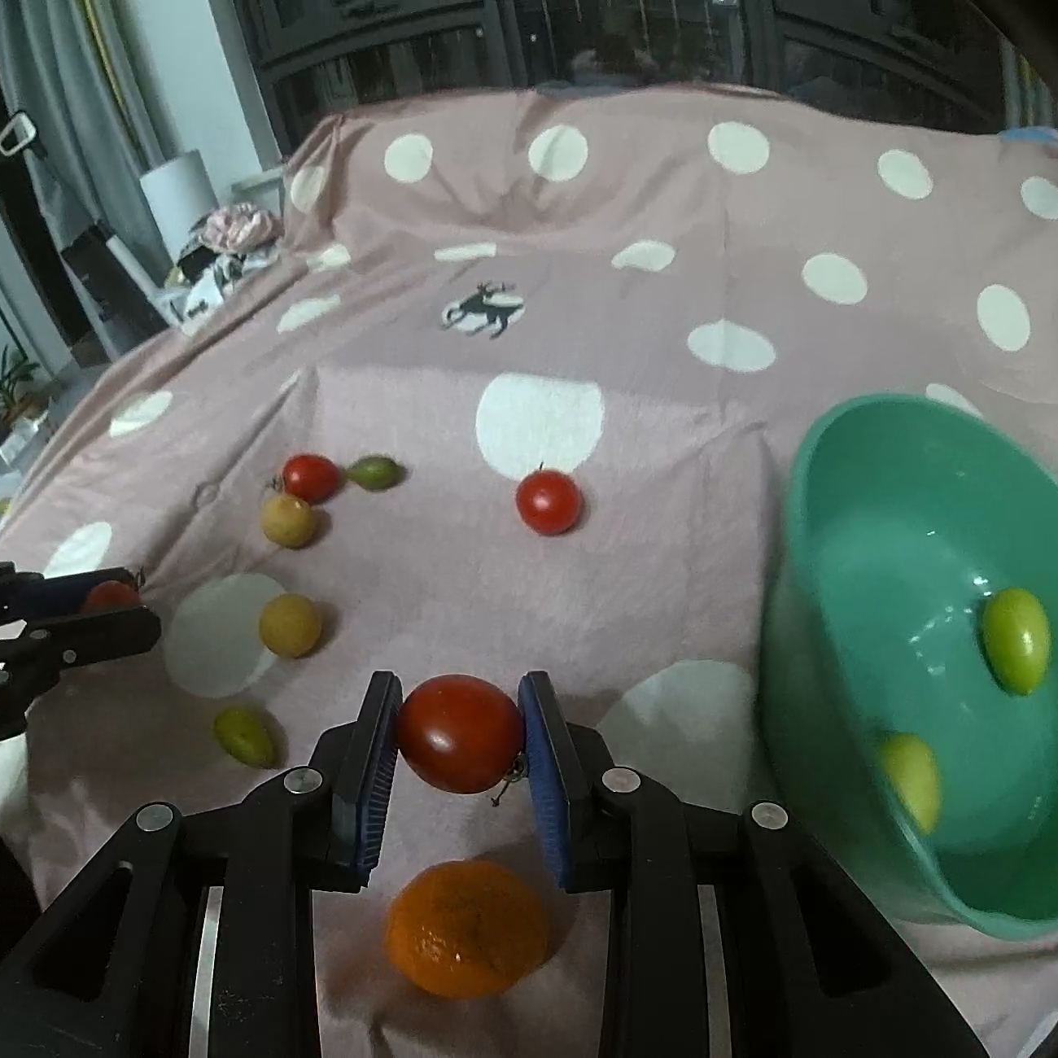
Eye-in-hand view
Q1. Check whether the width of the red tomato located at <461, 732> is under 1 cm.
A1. No

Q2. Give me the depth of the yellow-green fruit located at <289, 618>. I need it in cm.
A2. It's roughly 19.8 cm from the lens.

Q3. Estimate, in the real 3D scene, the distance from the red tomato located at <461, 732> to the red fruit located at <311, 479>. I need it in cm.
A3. Estimated: 19.3 cm.

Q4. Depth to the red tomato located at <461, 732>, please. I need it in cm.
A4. I'd say 10.3 cm.

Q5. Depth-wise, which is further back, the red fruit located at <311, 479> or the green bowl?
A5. That's the red fruit.

